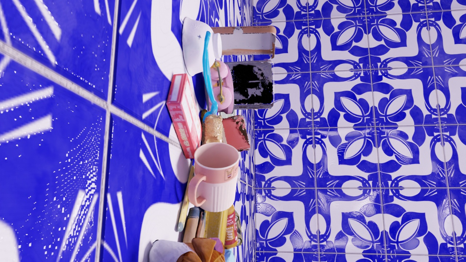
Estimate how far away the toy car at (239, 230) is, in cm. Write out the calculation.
Opposite edges: (237, 212), (239, 245)
Real size: about 10.2 cm
Size in pixels = sqrt((239 - 237)^2 + (245 - 212)^2) = 33 px
Focal length: about 330 px
Depth = focal length * real size / size in pixels = 330 * 10.2 / 33 = 102.0 cm
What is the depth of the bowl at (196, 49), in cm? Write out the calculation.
Opposite edges: (191, 18), (191, 76)
Real size: about 11.8 cm
Size in pixels = 76 - 18 = 58 px
Depth = focal length * real size / size in pixels = 330 * 11.8 / 58 = 67.1 cm
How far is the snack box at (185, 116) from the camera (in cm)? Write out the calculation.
Opposite edges: (171, 79), (193, 158)
Real size: about 14.8 cm
Size in pixels = sqrt((193 - 171)^2 + (158 - 79)^2) = 82 px
Depth = focal length * real size / size in pixels = 330 * 14.8 / 82 = 59.6 cm
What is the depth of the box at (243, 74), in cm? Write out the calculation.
Opposite edges: (243, 26), (243, 109)
Real size: about 21.9 cm
Size in pixels = 109 - 26 = 83 px
Depth = focal length * real size / size in pixels = 330 * 21.9 / 83 = 87.1 cm
